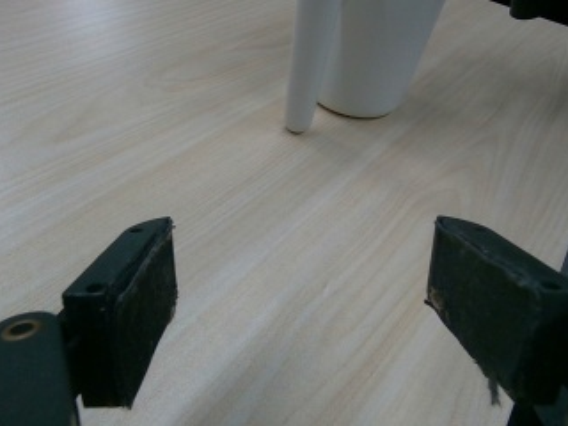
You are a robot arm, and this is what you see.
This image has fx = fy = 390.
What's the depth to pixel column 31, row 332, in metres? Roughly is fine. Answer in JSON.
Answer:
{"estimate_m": 0.06}
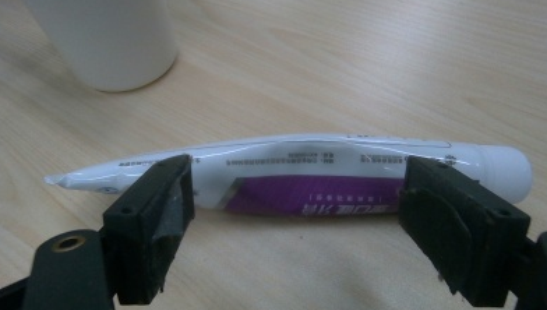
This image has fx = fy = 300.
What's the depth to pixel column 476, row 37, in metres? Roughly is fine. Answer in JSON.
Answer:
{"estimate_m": 0.23}
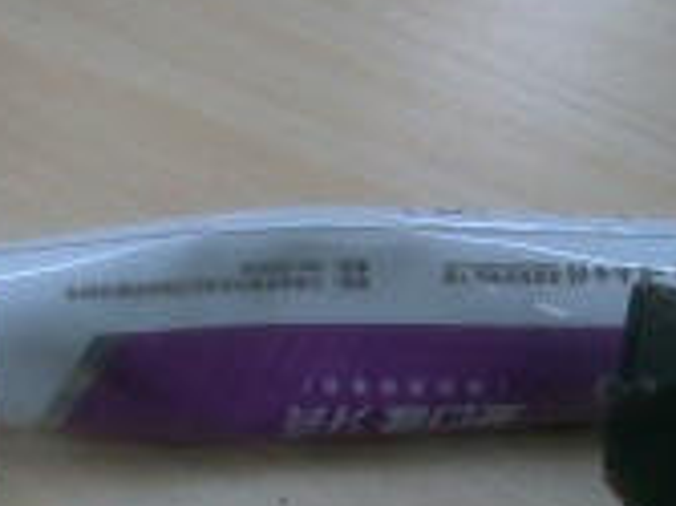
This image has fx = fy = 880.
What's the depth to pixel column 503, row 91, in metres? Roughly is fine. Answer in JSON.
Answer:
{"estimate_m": 0.21}
